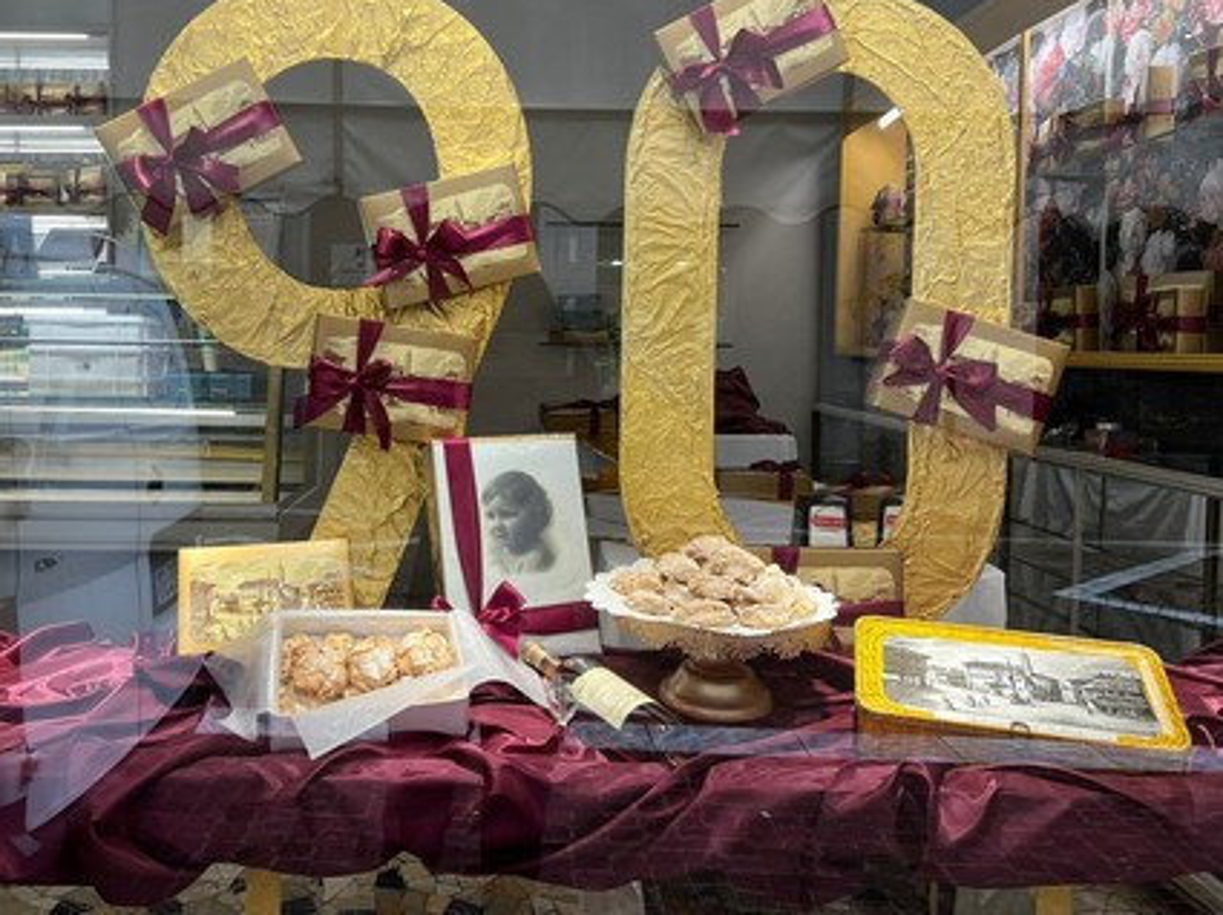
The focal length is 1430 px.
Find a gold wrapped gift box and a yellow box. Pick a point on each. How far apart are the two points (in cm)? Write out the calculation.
Gold wrapped gift box: pixel (208, 125), depth ≈ 172.8 cm
Yellow box: pixel (1014, 686), depth ≈ 150.0 cm
Gap in the image plane ≈ 109.2 cm
Depth gap = 172.8 - 150.0 = 22.8 cm
Distance = √(gap in the image plane² + depth gap²) = √(109.2² + 22.8²) = 111.6 cm
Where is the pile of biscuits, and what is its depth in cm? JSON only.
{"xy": [715, 588], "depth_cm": 150.3}
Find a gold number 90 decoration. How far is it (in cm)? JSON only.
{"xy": [654, 248], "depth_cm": 177.5}
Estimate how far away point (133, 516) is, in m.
1.874
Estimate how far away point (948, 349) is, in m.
1.747
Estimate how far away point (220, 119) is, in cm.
173.1
